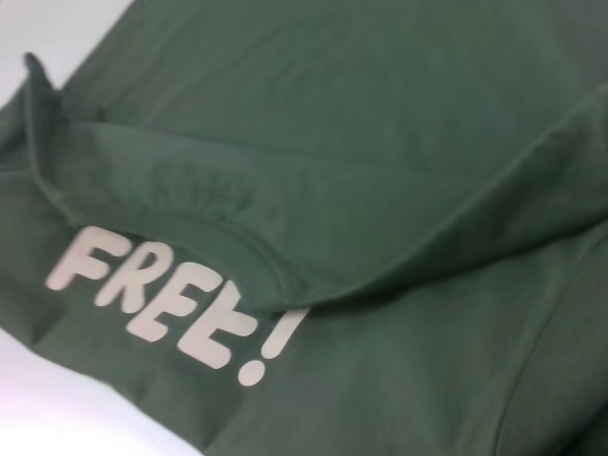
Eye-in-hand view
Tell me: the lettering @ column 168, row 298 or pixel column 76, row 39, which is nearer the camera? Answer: the lettering @ column 168, row 298
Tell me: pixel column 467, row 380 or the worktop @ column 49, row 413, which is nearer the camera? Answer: pixel column 467, row 380
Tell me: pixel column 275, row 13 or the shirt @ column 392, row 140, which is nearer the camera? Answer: the shirt @ column 392, row 140
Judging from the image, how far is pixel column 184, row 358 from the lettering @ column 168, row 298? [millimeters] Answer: ~44mm
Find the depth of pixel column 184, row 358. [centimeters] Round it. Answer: ~32cm
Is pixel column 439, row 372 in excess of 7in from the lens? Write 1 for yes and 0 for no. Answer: 1
